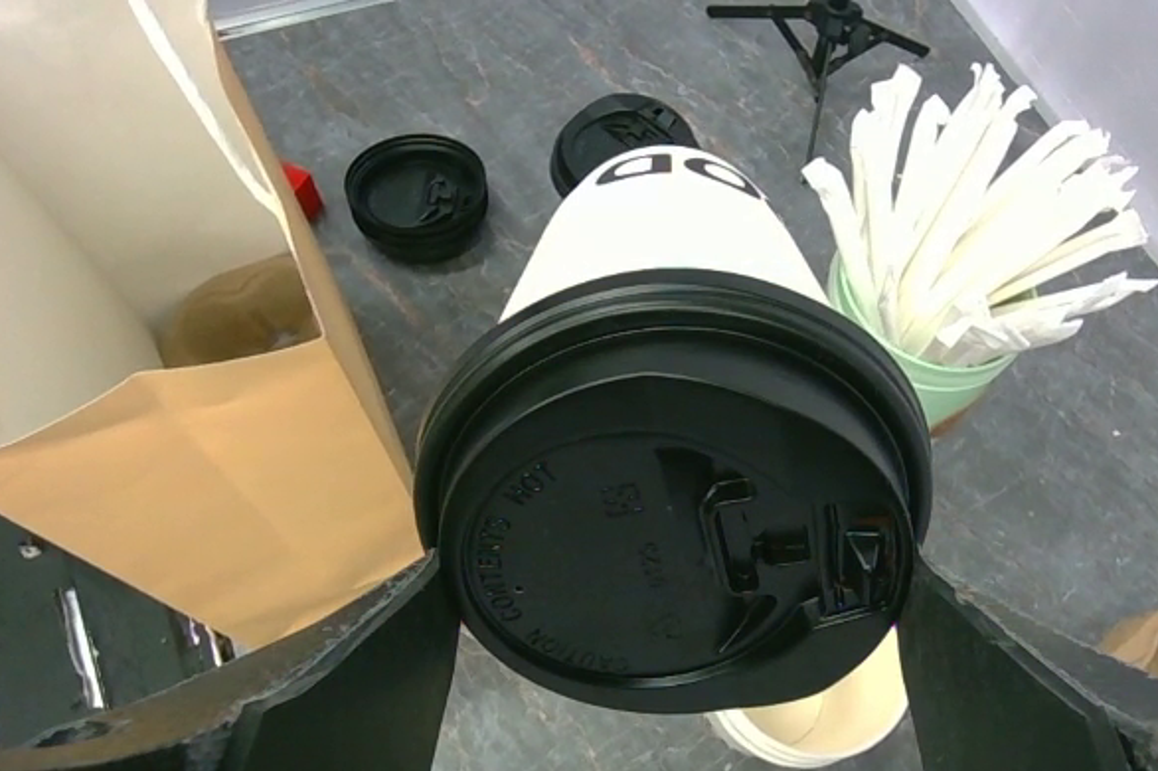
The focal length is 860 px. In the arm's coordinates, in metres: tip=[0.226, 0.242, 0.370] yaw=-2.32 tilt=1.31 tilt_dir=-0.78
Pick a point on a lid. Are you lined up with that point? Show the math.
Lid: pixel (674, 485)
Going straight down, the gripper lands at: (676, 573)
Gap right in the picture ≈ -0.003 m
Gap up in the picture ≈ 0.006 m
Picture right, in the arm's axes = (cos(yaw), sin(yaw)) = (cos(-2.32), sin(-2.32)) = (-0.681, -0.732)
Picture up, in the arm's axes = (-sin(yaw), cos(yaw)) = (0.732, -0.681)
Move = gap right × picture right + gap up × picture up = -0.003 × (-0.681, -0.732) + 0.006 × (0.732, -0.681) = (0.006, -0.002) m
Target = tip + move = (0.226, 0.242) + (0.006, -0.002) = (0.232, 0.240) m
Distance to move = √(0.006² + (-0.002)²) = 0.006 m
Lined up (within 0.02 m)? 0.006 < 0.02, so yes
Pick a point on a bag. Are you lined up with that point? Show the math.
Bag: pixel (87, 226)
Going straight down, the gripper lands at: (676, 573)
Gap right in the picture ≈ -0.275 m
Gap up in the picture ≈ 0.246 m
Picture right, in the arm's axes = (cos(yaw), sin(yaw)) = (cos(-2.32), sin(-2.32)) = (-0.681, -0.732)
Picture up, in the arm's axes = (-sin(yaw), cos(yaw)) = (0.732, -0.681)
Move = gap right × picture right + gap up × picture up = -0.275 × (-0.681, -0.732) + 0.246 × (0.732, -0.681) = (0.367, 0.034) m
Target = tip + move = (0.226, 0.242) + (0.367, 0.034) = (0.593, 0.276) m
Distance to move = √(0.367² + 0.034²) = 0.369 m
Lined up (within 0.02 m)? 0.369 ≥ 0.02, so no
